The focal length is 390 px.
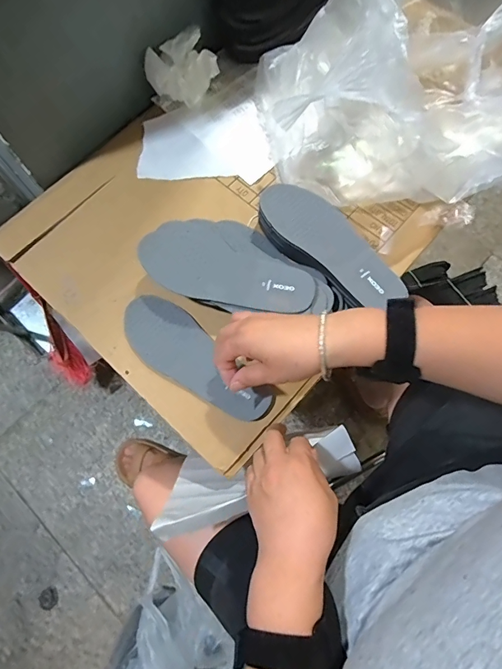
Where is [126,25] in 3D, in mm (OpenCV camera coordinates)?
(-175, -433, 547)

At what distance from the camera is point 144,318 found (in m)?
0.46

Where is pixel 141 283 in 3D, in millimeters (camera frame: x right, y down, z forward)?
(-136, -63, 485)

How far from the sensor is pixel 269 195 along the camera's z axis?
460 mm

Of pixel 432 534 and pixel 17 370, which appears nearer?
pixel 432 534

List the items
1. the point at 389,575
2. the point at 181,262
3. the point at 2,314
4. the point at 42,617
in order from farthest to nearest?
the point at 2,314 → the point at 42,617 → the point at 181,262 → the point at 389,575

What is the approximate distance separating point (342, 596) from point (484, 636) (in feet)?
0.57

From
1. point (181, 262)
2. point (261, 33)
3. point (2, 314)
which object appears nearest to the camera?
point (181, 262)

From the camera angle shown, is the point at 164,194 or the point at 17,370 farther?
the point at 17,370

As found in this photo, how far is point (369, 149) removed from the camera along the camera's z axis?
45.1 centimetres

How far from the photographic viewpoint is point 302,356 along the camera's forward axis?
317 mm

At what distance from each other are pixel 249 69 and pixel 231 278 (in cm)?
36.7

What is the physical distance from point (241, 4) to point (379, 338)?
508mm

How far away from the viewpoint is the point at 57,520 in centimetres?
92.7

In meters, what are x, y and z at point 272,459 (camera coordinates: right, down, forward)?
(0.019, 0.111, 0.347)

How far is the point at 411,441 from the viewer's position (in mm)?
428

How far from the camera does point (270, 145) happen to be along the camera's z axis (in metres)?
0.54

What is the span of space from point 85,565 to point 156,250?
0.83 meters

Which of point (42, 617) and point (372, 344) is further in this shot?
point (42, 617)

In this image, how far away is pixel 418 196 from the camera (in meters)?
0.50

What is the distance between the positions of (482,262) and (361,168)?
2.959 feet

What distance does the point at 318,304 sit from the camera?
42.9 centimetres

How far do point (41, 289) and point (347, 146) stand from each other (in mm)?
404
